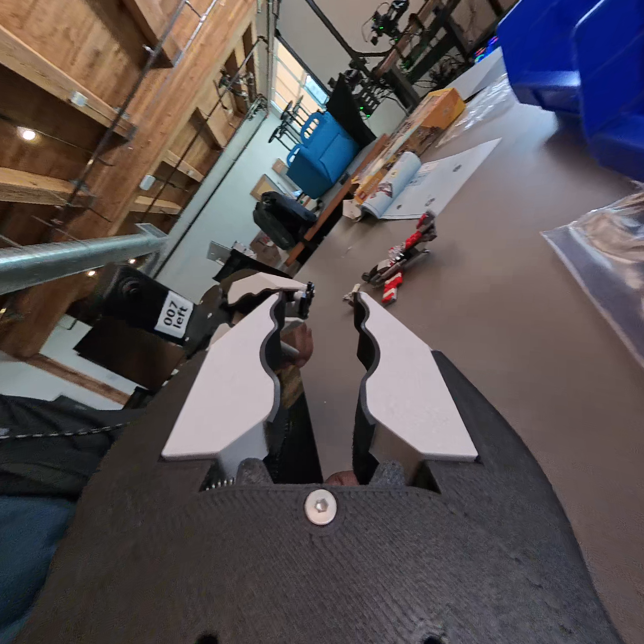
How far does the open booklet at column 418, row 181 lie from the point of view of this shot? 49.2cm.
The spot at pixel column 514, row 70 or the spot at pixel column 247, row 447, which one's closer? The spot at pixel column 247, row 447.
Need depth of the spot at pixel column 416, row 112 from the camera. 63.6cm.
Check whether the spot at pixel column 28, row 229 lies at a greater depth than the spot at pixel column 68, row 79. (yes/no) Yes.
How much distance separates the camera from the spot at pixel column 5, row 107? 262.5cm.
